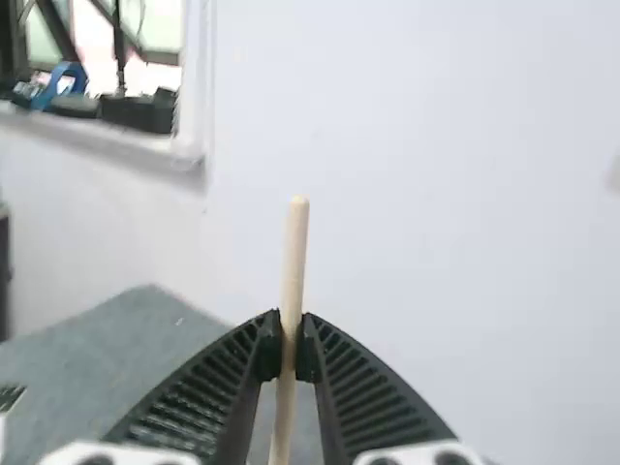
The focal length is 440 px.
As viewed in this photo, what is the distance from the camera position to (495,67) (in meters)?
0.433

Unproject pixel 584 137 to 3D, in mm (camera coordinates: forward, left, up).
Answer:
(414, -261, 86)

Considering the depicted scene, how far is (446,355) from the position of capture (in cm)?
54.5

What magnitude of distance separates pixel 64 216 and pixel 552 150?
0.859 m

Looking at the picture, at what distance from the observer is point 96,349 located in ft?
2.109

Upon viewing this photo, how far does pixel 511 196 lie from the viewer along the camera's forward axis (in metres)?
0.461

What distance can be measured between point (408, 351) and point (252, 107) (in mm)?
383

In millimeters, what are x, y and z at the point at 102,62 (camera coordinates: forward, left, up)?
(954, 439, 358)

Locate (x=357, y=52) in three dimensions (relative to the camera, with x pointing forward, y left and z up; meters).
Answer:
(0.501, -0.059, 0.199)

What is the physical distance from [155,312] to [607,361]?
0.626 metres

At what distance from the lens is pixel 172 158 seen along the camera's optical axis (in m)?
0.659

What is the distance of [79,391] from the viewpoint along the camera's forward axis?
22.32 inches

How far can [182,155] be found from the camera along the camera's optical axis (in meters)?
0.641

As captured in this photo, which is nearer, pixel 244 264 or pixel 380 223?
pixel 380 223

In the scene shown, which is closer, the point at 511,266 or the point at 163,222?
the point at 511,266

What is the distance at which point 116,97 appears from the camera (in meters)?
0.726

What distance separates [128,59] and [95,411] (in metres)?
0.654

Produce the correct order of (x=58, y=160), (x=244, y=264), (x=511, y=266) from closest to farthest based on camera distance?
1. (x=511, y=266)
2. (x=244, y=264)
3. (x=58, y=160)

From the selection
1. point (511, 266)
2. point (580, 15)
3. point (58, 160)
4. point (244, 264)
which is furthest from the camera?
point (58, 160)

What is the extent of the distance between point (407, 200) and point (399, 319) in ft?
0.515

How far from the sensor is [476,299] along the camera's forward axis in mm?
508

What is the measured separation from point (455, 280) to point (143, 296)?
0.530 metres
